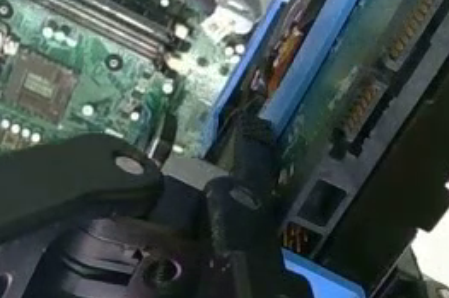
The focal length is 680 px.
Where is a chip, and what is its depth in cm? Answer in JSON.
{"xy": [40, 85], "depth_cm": 45.1}
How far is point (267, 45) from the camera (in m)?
0.189
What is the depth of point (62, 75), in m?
0.448
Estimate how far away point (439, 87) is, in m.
0.110
